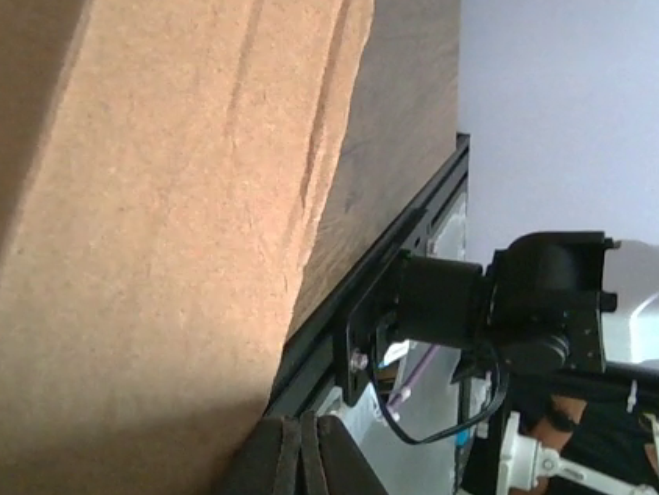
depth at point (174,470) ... 3.3 in
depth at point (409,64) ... 18.4 in
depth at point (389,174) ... 17.9 in
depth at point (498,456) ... 54.1 in
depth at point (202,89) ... 2.9 in
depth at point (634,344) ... 14.5 in
